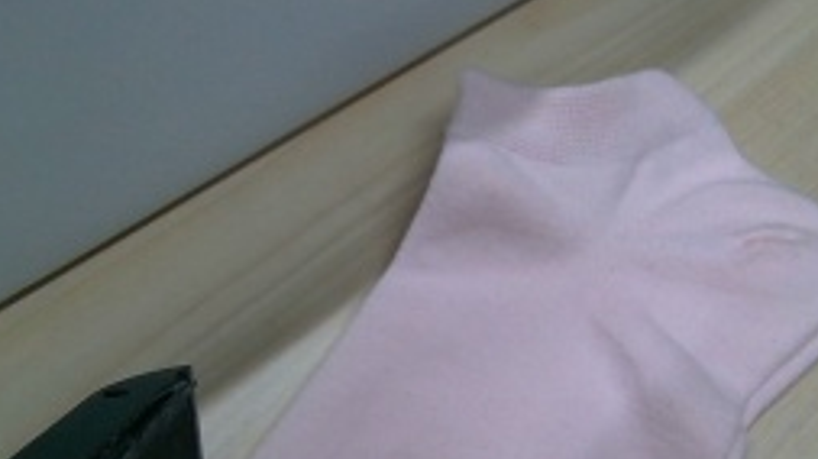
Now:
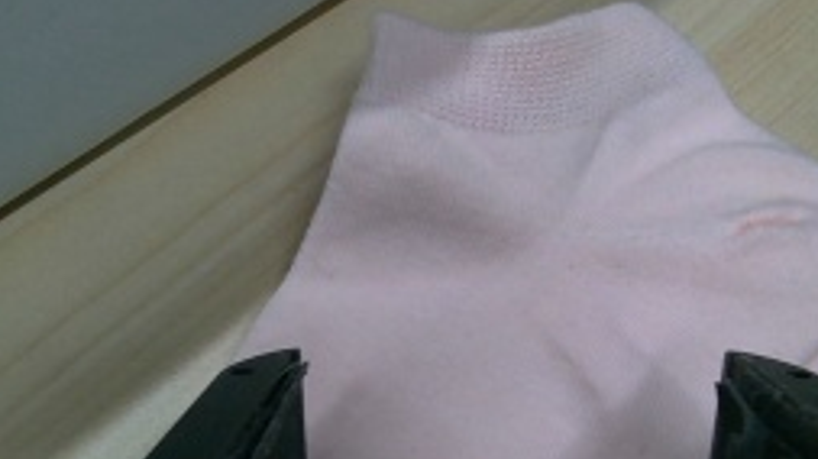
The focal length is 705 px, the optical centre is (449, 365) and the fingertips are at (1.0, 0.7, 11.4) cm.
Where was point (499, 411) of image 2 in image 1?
[557, 374]
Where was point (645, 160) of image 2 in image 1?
[669, 189]
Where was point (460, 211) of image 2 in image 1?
[527, 222]
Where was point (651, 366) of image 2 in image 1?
[675, 346]
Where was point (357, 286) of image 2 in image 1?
[445, 275]
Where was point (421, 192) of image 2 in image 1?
[498, 206]
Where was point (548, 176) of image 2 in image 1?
[594, 198]
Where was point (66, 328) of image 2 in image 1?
[214, 300]
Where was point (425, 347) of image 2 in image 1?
[497, 324]
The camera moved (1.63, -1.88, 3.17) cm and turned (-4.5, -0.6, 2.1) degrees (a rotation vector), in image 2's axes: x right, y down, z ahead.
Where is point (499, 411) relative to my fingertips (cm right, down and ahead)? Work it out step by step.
Same point in image 1: (557, 374)
Lens distortion: small
Without the rotation = (557, 374) rotated by (4.5, 0.6, -2.1) degrees = (564, 314)
Disparity in y = 314 - 411 = -97 px
Pixels from centre = 314 - 365 = -51 px
Depth = (focal length * move down - pixels from centre * move ahead) / disparity = (705 * (-1.88) - (-51) * 3.17) / (-97) = (-1325.4 - (-161.67)) / (-97) = -1163.73 / (-97) = 12.0 cm
Right of the camera = (x - centre x) * depth / focal length = (499 - 449) * 12.0 / 705 = 0.9 cm
Down from the camera = (y - centre y) * depth / focal length = (411 - 365) * 12.0 / 705 = 0.8 cm
From the fingertips = (right, down, depth) - fingertips = (0.9, 0.8, 12.0) - (1.0, 0.7, 11.4) = (-0.1, 0.1, 0.6) cm
Between the fingers? maybe
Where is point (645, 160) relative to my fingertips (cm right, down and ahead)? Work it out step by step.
Same point in image 1: (669, 189)
Lens distortion: small
Without the rotation = (669, 189) rotated by (4.5, 0.6, -2.1) degrees = (675, 120)
Disparity in y = 120 - 160 = -40 px
Pixels from centre = 120 - 365 = -245 px
Depth = (focal length * move down - pixels from centre * move ahead) / disparity = (705 * (-1.88) - (-245) * 3.17) / (-40) = (-1325.4 - (-776.65)) / (-40) = -548.75 / (-40) = 13.7 cm
Right of the camera = (x - centre x) * depth / focal length = (645 - 449) * 13.7 / 705 = 3.8 cm
Down from the camera = (y - centre y) * depth / focal length = (160 - 365) * 13.7 / 705 = -4.0 cm
From the fingertips = (right, down, depth) - fingertips = (3.8, -4.0, 13.7) - (1.0, 0.7, 11.4) = (2.8, -4.7, 2.3) cm
Between the fingers? no
